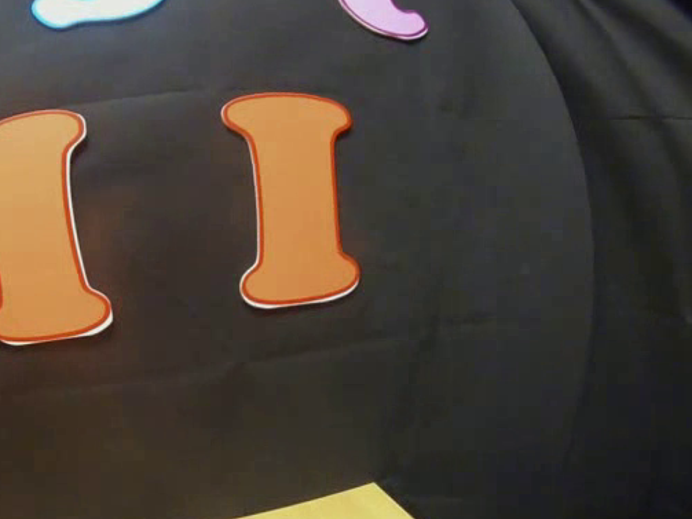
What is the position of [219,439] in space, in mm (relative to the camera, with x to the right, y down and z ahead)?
(-159, 268, 519)

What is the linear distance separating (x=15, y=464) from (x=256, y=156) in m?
0.545

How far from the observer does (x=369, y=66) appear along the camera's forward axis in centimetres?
58.8

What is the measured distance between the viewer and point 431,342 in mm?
664

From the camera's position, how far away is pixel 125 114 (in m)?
0.439

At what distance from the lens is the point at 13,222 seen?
0.381 m

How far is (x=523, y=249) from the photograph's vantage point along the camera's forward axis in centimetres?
67.8

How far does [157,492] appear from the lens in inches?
19.03

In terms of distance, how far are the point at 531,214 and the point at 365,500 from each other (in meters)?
0.573

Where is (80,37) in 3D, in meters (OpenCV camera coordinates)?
(-0.270, -0.330, 0.407)

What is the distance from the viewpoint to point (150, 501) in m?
0.479

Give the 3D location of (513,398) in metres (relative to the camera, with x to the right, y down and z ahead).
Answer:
(0.293, 0.231, 0.671)

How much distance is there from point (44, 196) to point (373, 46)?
504mm

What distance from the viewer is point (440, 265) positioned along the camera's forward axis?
2.163 ft

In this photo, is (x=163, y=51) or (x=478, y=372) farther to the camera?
(x=478, y=372)

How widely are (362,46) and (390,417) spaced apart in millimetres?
624

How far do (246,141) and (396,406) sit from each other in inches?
18.72

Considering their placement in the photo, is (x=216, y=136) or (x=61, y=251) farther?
(x=216, y=136)

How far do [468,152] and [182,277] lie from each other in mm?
482

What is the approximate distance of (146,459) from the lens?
47.2 cm

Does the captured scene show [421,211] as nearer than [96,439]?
No
